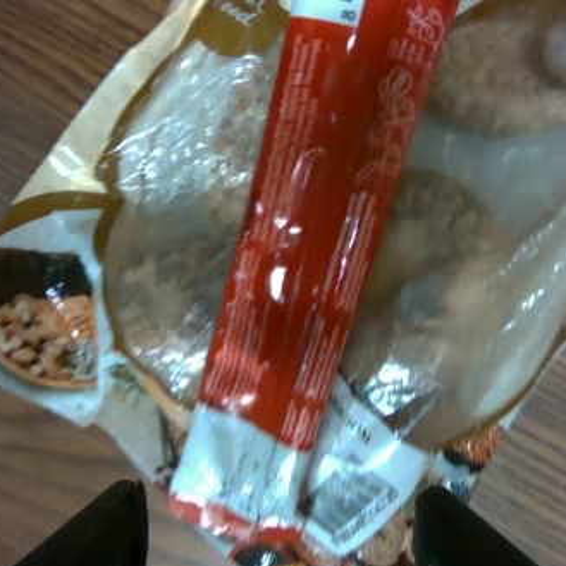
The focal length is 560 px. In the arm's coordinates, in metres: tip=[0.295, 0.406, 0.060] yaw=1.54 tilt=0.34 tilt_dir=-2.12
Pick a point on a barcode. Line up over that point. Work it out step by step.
Barcode: pixel (353, 496)
Spot straight below the gripper: (326, 431)
Offset right in the picture ≈ 0.007 m
Offset up in the picture ≈ -0.019 m
Picture right, in the arm's axes = (cos(yaw), sin(yaw)) = (cos(1.54), sin(1.54)) = (0.031, 1.000)
Picture up, in the arm's axes = (-sin(yaw), cos(yaw)) = (-1.000, 0.031)
Move = offset right · picture right + offset up · picture up = 0.007 · (0.031, 1.000) + (-0.019) · (-1.000, 0.031) = (0.019, 0.006) m
New position = tip + move = (0.295, 0.406) + (0.019, 0.006) = (0.314, 0.412) m
Length of the move = √(0.019² + 0.006²) = 0.01992 m
Already lined up (within 0.02 m)? 0.01992 < 0.02, so yes
